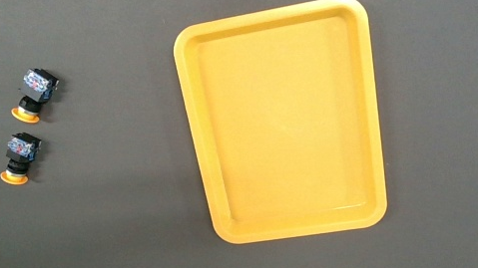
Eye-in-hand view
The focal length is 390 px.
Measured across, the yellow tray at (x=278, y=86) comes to 26.3 cm.
